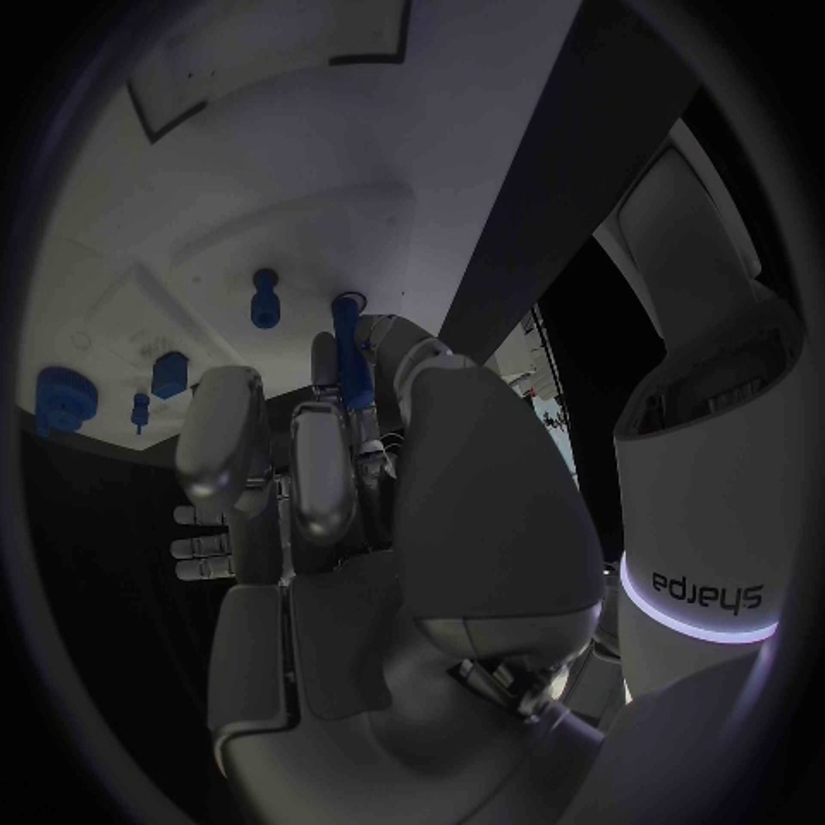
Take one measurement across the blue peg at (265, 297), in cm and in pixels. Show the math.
Physical size: about 2.4 cm
Opposite edges: (265, 268), (265, 329)
Size in the image = 329 - 268 = 61 px
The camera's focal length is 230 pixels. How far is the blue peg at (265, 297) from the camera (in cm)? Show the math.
Distance from the camera = focal length * physical size / size in the image = 230 * 2.4 / 61 = 9.0 cm
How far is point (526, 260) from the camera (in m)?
0.157
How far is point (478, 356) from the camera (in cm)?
33.1
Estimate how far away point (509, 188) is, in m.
0.095
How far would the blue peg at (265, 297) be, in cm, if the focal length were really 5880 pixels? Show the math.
Distance from the camera = focal length * physical size / size in the image = 5880 * 2.4 / 61 = 231.3 cm
